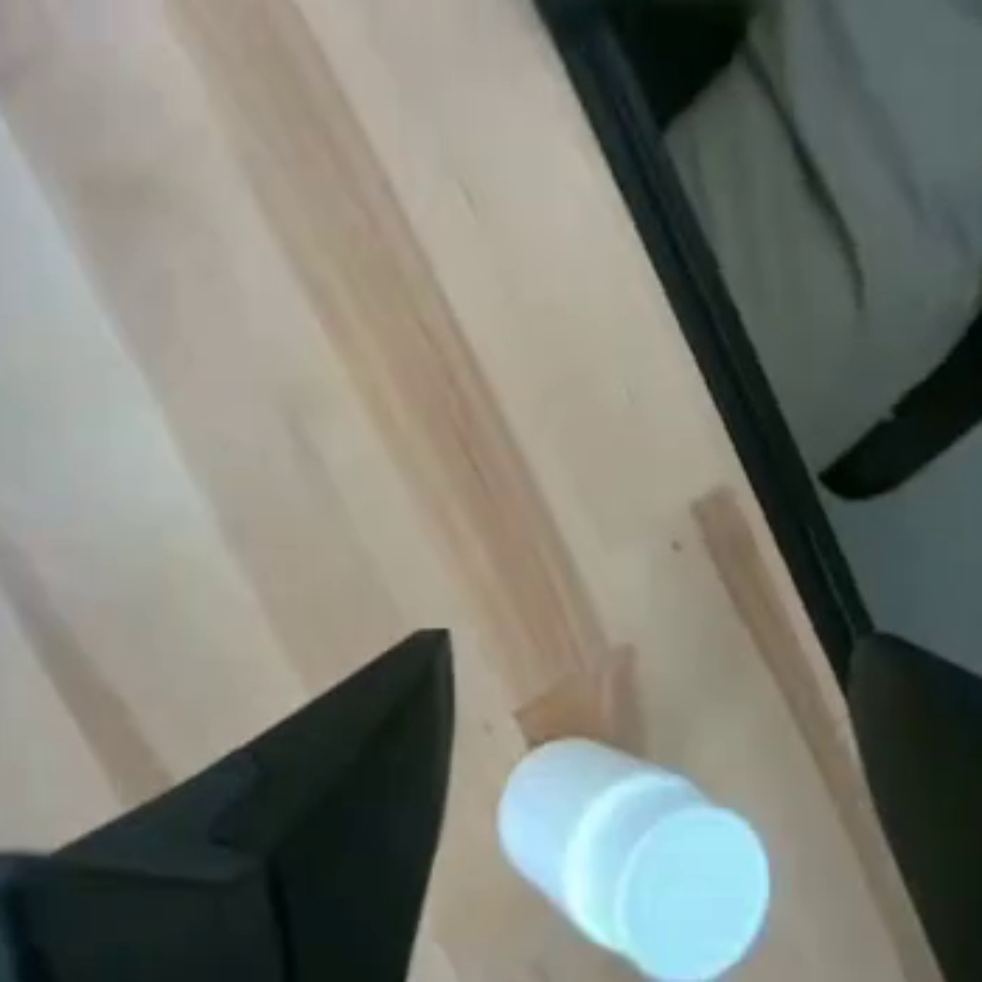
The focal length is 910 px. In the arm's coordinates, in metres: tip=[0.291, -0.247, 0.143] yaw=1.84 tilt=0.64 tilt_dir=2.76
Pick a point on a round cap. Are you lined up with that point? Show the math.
Round cap: pixel (694, 888)
Going straight down, the gripper lands at: (400, 661)
Error right in the picture ≈ 0.045 m
Error up in the picture ≈ -0.045 m
Picture right, in the arm's axes = (cos(yaw), sin(yaw)) = (cos(1.84), sin(1.84)) = (-0.266, 0.964)
Picture up, in the arm's axes = (-sin(yaw), cos(yaw)) = (-0.964, -0.266)
Move = error right · picture right + error up · picture up = 0.045 · (-0.266, 0.964) + (-0.045) · (-0.964, -0.266) = (0.031, 0.055) m
New position = tip + move = (0.291, -0.247) + (0.031, 0.055) = (0.322, -0.192) m
Length of the move = √(0.031² + 0.055²) = 0.063 m
Lined up (within 0.02 m)? 0.063 ≥ 0.02, so no
